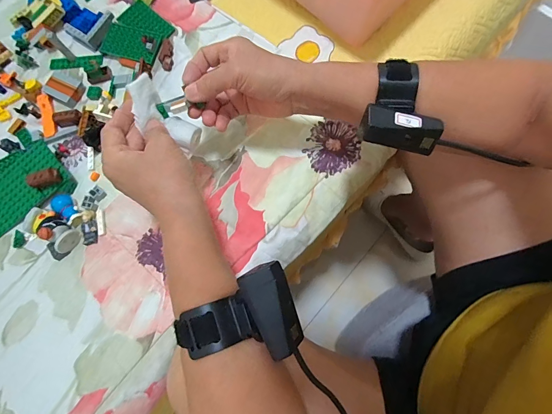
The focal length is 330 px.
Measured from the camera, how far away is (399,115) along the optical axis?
0.954 ft

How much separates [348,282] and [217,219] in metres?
0.515

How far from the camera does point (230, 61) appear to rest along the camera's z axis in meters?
0.305

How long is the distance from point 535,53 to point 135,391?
1055 millimetres

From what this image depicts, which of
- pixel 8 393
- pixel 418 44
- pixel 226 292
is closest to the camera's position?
pixel 226 292

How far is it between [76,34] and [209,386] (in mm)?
506

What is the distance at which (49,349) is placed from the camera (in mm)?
375

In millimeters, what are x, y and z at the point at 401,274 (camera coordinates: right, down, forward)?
(306, 165, 805)

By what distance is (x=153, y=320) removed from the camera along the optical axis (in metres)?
0.368

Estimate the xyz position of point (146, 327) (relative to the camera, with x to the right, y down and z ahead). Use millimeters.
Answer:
(-143, 134, 367)

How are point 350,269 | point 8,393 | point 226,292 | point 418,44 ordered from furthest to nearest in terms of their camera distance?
1. point 350,269
2. point 418,44
3. point 8,393
4. point 226,292

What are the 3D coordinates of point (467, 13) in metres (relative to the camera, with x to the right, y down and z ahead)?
(0.272, -0.275, 0.469)

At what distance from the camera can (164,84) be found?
45.7 cm

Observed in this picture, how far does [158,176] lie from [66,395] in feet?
0.913

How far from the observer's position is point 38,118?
464 mm

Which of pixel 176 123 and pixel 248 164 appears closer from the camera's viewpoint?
pixel 176 123

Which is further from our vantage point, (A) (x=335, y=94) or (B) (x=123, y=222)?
(B) (x=123, y=222)

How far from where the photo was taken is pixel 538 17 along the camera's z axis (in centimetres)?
75.3

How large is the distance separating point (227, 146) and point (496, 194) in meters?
0.321

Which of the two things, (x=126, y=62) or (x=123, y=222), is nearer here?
(x=123, y=222)

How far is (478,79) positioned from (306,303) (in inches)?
24.36

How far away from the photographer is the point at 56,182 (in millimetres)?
415

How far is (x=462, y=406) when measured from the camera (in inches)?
12.30
